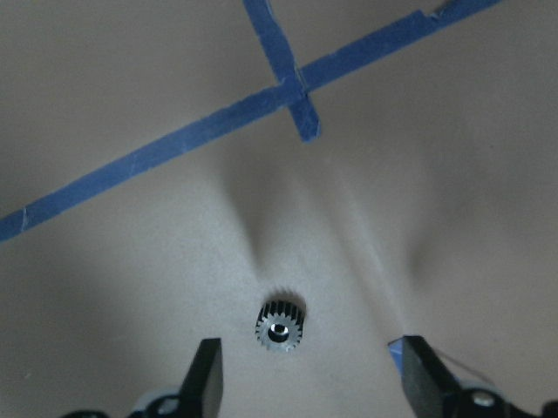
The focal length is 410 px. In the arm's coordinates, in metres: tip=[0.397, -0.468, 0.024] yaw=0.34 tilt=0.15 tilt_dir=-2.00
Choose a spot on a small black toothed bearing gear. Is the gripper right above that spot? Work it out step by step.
Small black toothed bearing gear: pixel (280, 318)
Spot straight below the gripper: (312, 316)
Gap right in the picture ≈ -0.013 m
Gap up in the picture ≈ 0.005 m
Picture right, in the arm's axes = (cos(yaw), sin(yaw)) = (cos(0.34), sin(0.34)) = (0.943, 0.333)
Picture up, in the arm's axes = (-sin(yaw), cos(yaw)) = (-0.333, 0.943)
Move = gap right × picture right + gap up × picture up = -0.013 × (0.943, 0.333) + 0.005 × (-0.333, 0.943) = (-0.014, 0.000) m
Goal = tip + move = (0.397, -0.468) + (-0.014, 0.000) = (0.383, -0.468) m
Length of the move = √((-0.014)² + 0.000²) = 0.014 m
Lined up (within 0.02 m)? 0.014 < 0.02, so yes
